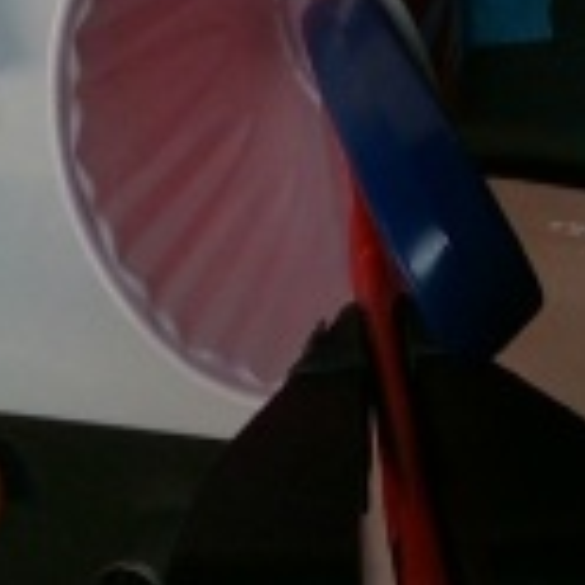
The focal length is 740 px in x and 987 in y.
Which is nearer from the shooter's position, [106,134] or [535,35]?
[106,134]

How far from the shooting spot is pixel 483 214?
0.103 metres

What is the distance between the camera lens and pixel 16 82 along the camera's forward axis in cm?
33.1

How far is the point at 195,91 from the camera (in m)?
0.224

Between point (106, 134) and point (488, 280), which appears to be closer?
point (488, 280)

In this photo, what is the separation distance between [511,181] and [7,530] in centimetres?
36.2

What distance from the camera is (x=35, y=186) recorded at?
0.351 metres

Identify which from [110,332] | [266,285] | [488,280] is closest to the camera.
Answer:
[488,280]

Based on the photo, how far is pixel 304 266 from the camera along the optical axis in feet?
0.724

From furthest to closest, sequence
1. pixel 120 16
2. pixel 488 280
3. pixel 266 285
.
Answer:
pixel 266 285 > pixel 120 16 > pixel 488 280

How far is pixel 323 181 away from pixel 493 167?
0.071 metres

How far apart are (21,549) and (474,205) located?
1.451ft

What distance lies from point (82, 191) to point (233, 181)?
0.049 metres

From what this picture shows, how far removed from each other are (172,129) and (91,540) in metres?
0.281

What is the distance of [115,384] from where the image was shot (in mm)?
384

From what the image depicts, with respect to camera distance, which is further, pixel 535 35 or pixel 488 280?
pixel 535 35

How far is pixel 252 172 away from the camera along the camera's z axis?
9.22 inches

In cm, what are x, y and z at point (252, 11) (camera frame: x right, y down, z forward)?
(-1.2, -6.6, 23.2)

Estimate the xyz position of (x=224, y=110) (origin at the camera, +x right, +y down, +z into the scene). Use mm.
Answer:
(-21, -42, 231)

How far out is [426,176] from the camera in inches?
4.12

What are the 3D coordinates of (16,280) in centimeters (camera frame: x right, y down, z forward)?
(-13.7, -0.5, 38.1)

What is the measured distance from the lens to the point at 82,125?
0.197m

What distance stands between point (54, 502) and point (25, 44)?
0.212 m
